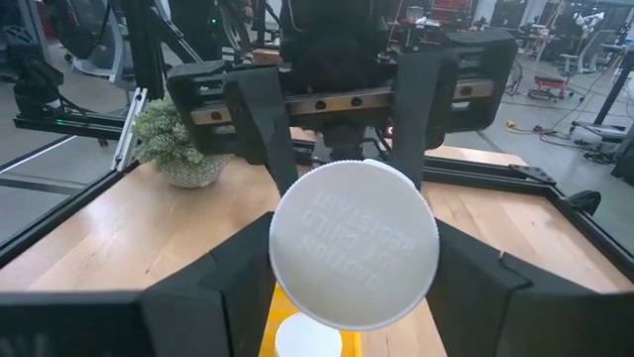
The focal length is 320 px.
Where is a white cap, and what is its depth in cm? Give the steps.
Position in the image: (355, 246)
Edges: (269, 245), (439, 245)
Size in pixels = 439 - 269 = 170 px
Physical size ≈ 4.4 cm
Depth = focal length · physical size / size in pixels = 320 · 4.4 / 170 = 8.3 cm
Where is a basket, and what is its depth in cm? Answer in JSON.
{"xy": [282, 308], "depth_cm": 26.9}
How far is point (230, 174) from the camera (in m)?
0.528
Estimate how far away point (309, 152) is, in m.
0.584
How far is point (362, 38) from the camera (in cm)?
17.1
